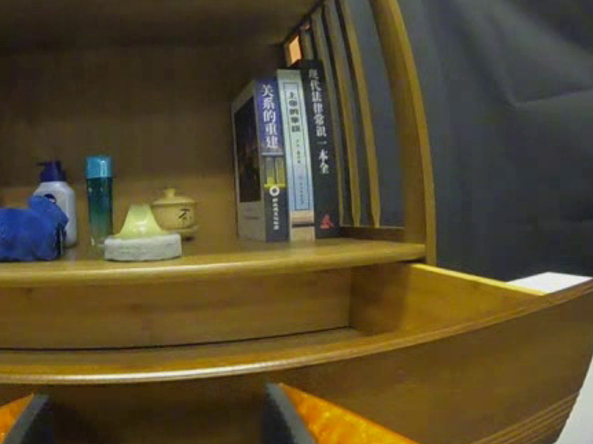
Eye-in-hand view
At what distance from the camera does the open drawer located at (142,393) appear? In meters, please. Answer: 0.143 metres.
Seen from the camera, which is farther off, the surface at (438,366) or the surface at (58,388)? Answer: The surface at (438,366).
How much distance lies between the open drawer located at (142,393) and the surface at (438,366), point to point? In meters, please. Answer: 0.128 metres.
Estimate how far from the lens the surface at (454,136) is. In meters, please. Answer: 1.618 metres.
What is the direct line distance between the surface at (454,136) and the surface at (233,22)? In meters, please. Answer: 1.172 metres.
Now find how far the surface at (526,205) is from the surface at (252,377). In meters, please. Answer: 1.546 metres.
